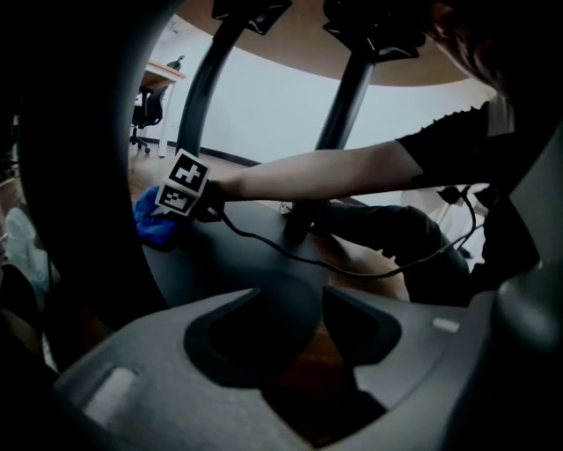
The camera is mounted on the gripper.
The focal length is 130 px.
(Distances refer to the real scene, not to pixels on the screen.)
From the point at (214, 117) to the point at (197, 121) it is 62.7 in.
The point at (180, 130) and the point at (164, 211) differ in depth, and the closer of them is the point at (164, 211).
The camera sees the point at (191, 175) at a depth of 6.5 in.
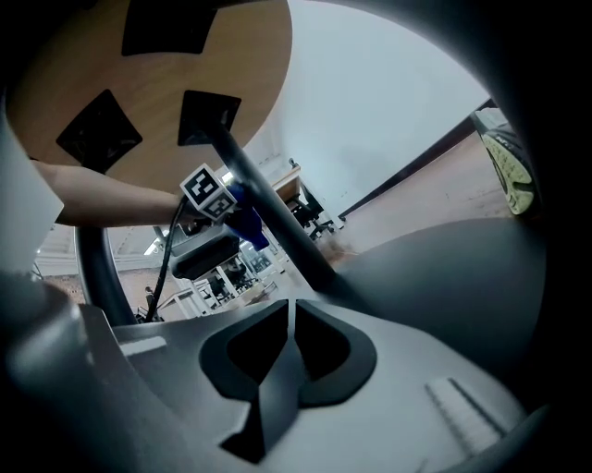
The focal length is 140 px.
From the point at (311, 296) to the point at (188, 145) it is 27.5 in.
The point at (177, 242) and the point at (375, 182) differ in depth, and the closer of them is the point at (177, 242).
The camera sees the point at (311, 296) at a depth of 13.4 in.
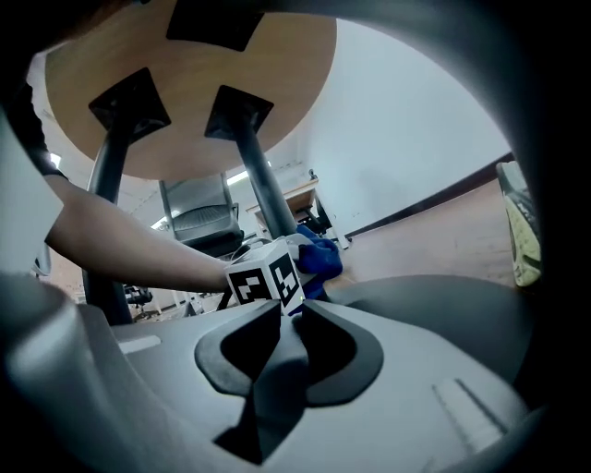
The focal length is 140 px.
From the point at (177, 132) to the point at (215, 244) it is 24.5 in.
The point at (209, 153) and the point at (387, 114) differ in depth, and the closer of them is the point at (209, 153).
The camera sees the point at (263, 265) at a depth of 4.9 in.
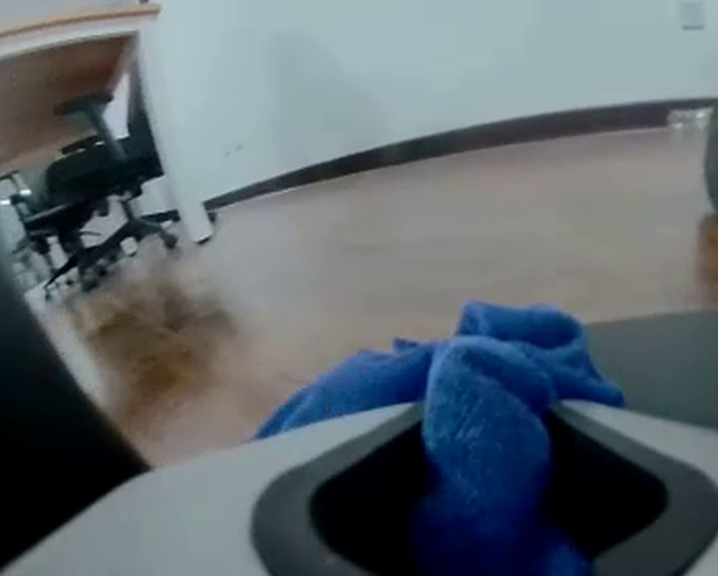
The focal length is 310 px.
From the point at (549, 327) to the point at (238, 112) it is 76.8 in.
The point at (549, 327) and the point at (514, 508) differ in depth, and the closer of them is the point at (514, 508).
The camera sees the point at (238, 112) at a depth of 63.8 in.
